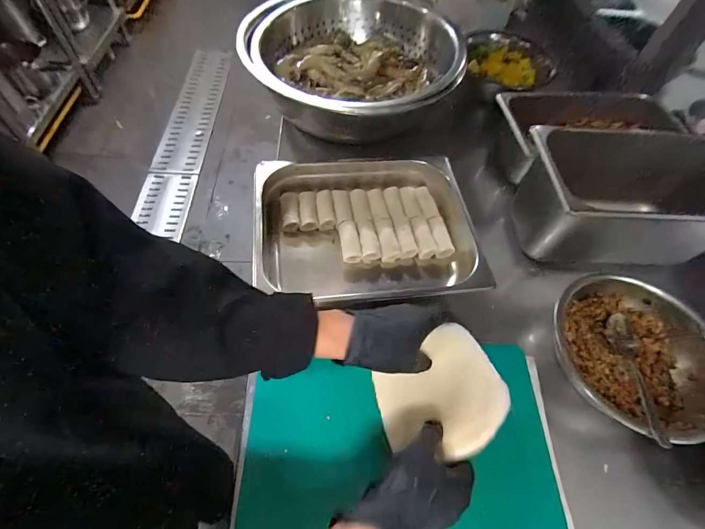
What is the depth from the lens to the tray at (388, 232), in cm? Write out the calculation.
Opposite edges: (252, 277), (491, 273)
Real size across the line of sight ≈ 38.5 cm
Size in pixels = √((491 − 252)² + (277 − 273)²) = 239 px
Focal length ≈ 350 px
Depth = focal length × real size ÷ size in pixels = 350 × 38.5 ÷ 239 = 56.4 cm
